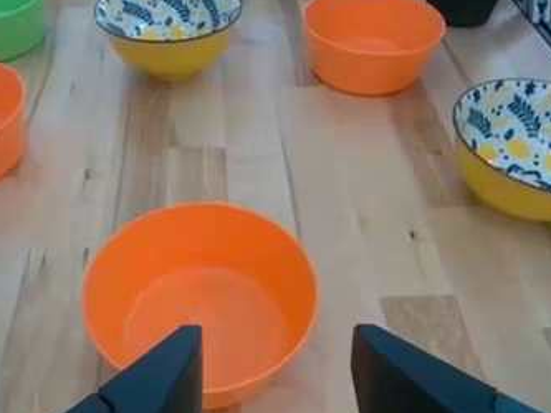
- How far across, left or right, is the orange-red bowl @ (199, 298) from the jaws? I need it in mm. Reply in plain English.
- The off-center distance of the orange-red bowl @ (199, 298) from the gripper centerline is 30 mm left.
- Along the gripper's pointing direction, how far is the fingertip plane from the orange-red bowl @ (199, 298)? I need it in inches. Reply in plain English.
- Along where the gripper points, the separation between its tips and the orange-red bowl @ (199, 298) is 7.6 in.
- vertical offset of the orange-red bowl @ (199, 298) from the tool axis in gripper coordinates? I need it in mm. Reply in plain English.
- The up/down offset of the orange-red bowl @ (199, 298) from the tool axis, in the tool frame, is 74 mm down.
